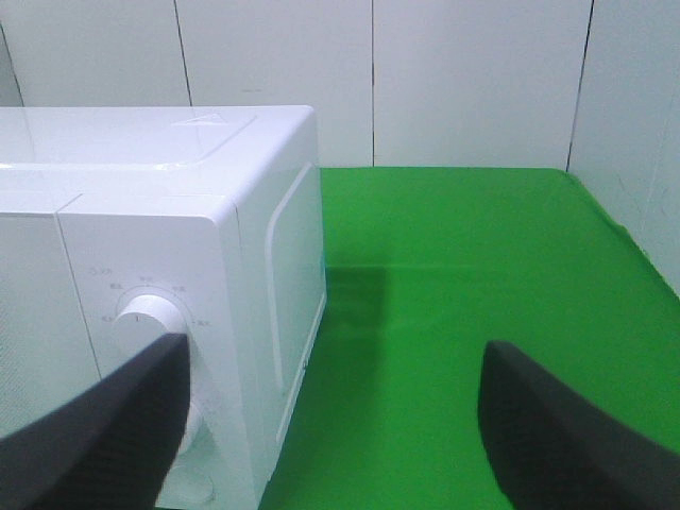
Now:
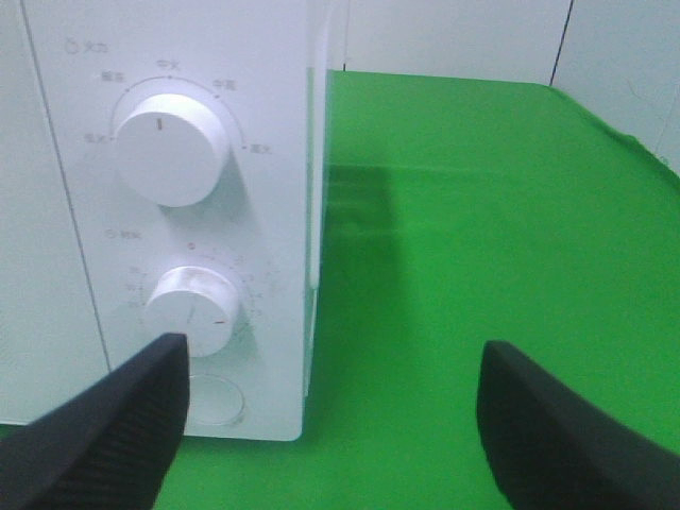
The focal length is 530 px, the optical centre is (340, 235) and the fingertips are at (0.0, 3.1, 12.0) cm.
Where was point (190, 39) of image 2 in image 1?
[157, 265]
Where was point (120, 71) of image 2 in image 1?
[119, 283]
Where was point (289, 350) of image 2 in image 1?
[240, 448]
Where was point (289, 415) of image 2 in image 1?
[248, 495]
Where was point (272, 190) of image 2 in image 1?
[214, 345]
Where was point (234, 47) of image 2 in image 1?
[182, 267]
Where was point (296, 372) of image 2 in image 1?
[248, 464]
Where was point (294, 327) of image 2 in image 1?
[240, 434]
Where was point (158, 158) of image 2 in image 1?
[138, 336]
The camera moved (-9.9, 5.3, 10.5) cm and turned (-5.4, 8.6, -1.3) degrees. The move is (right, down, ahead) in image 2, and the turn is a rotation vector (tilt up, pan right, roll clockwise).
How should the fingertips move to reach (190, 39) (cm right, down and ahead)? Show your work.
In image 1: (157, 265)
Lens distortion: small
With the camera's turn undone = (157, 265) rotated by (5.4, -8.6, 1.3) degrees = (62, 210)
Parallax in y = 210 - 39 = 171 px
Pixels from centre = 210 - 235 = -25 px
Depth = (focal length × move down - pixels from centre × move ahead) / parallax = (530 × 5.3 - (-25) × 10.5) / 171 = (2809 - (-262.5)) / 171 = 3071.5 / 171 = 18.0 cm
Right of the camera = (x - centre x) × depth / focal length = (190 - 340) × 18.0 / 530 = -5.1 cm
Down from the camera = (y - centre y) × depth / focal length = (39 - 235) × 18.0 / 530 = -6.7 cm
From the fingertips = (right, down, depth) - fingertips = (-5.1, -6.7, 18.0) - (0.0, 3.1, 12.0) = (-5.1, -9.8, 6.0) cm
If I closed now, would that point be between the fingertips? no
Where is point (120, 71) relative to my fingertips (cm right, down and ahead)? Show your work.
In image 1: (119, 283)
Lens distortion: small
With the camera's turn undone = (119, 283) rotated by (5.4, -8.6, 1.3) degrees = (19, 228)
Parallax in y = 228 - 71 = 157 px
Pixels from centre = 228 - 235 = -7 px
Depth = (focal length × move down - pixels from centre × move ahead) / parallax = (530 × 5.3 - (-7) × 10.5) / 157 = (2809 - (-73.5)) / 157 = 2882.5 / 157 = 18.4 cm
Right of the camera = (x - centre x) × depth / focal length = (120 - 340) × 18.4 / 530 = -7.6 cm
Down from the camera = (y - centre y) × depth / focal length = (71 - 235) × 18.4 / 530 = -5.7 cm
From the fingertips = (right, down, depth) - fingertips = (-7.6, -5.7, 18.4) - (0.0, 3.1, 12.0) = (-7.6, -8.8, 6.4) cm
If I closed now, would that point be between the fingertips? no
